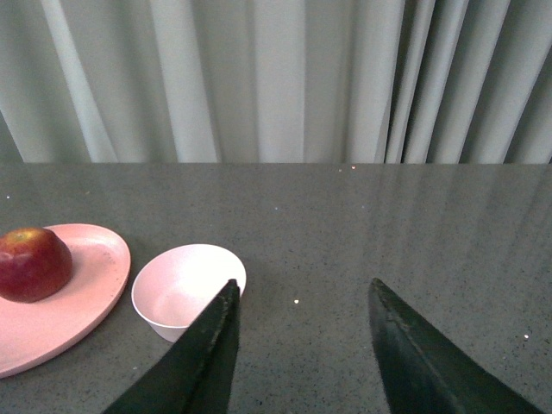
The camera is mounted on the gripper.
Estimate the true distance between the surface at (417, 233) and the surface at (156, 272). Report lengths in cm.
37.6
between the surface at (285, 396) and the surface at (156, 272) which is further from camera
surface at (156, 272)
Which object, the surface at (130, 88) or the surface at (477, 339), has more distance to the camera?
surface at (130, 88)
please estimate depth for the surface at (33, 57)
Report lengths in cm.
64.6
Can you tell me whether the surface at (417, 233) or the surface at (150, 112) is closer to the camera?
surface at (417, 233)
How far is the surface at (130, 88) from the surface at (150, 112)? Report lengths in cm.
6.1
